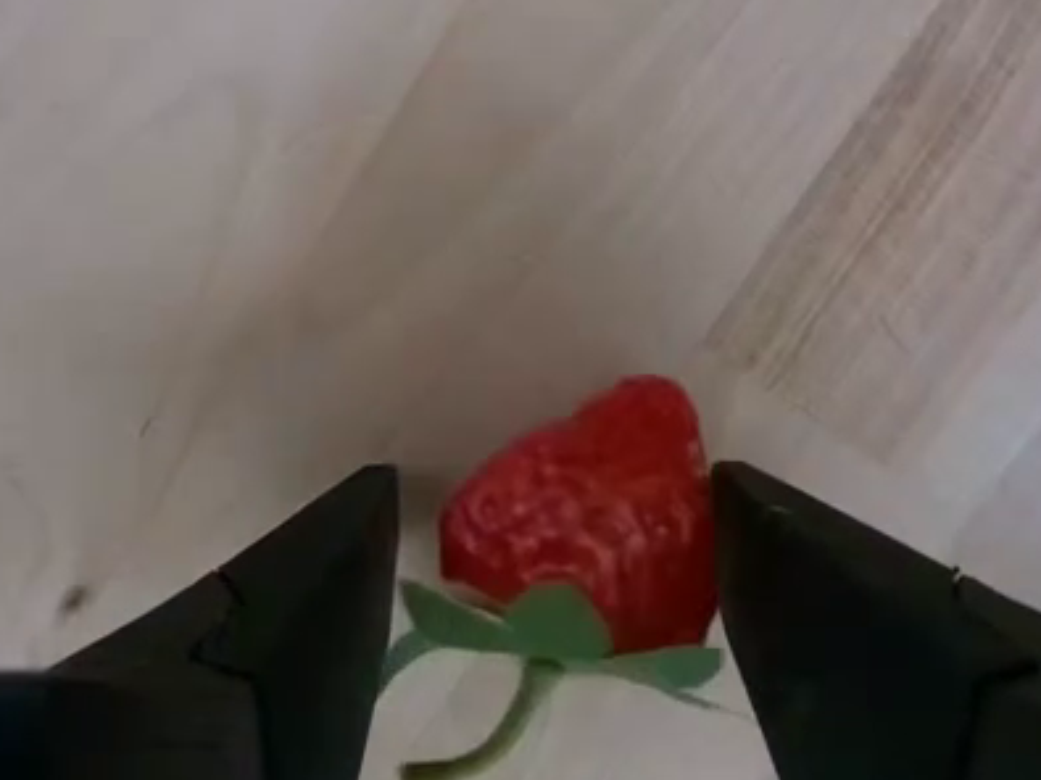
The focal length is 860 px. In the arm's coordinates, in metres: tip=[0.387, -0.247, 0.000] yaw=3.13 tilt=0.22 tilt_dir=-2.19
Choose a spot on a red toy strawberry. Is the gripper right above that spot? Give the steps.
Red toy strawberry: pixel (586, 536)
Spot straight below the gripper: (532, 501)
Offset right in the image ~ 0.001 m
Offset up in the image ~ 0.003 m
Image right, in the arm's axes = (cos(yaw), sin(yaw)) = (cos(3.13), sin(3.13)) = (-1.000, 0.012)
Image up, in the arm's axes = (-sin(yaw), cos(yaw)) = (-0.012, -1.000)
Move = offset right * image right + offset up * image up = 0.001 * (-1.000, 0.012) + 0.003 * (-0.012, -1.000) = (-0.001, -0.003) m
Target = tip + move = (0.387, -0.247) + (-0.001, -0.003) = (0.386, -0.250) m
Length of the move = sqrt((-0.001)**2 + (-0.003)**2) = 0.003 m
Lined up (within 0.02 m)? 0.003 < 0.02, so yes
